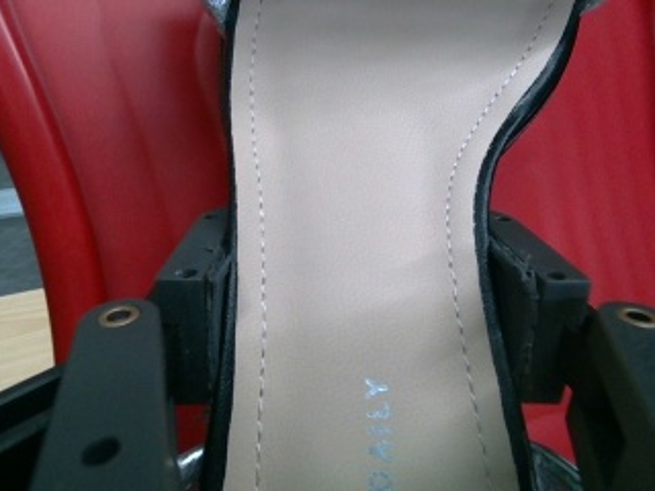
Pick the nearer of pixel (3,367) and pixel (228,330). pixel (228,330)
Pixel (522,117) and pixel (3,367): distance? 486 millimetres
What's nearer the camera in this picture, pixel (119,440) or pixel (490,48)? pixel (119,440)
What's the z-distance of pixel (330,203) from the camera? 90 millimetres
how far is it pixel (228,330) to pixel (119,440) 32 millimetres
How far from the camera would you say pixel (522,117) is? 92 millimetres
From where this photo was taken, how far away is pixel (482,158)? 91 millimetres
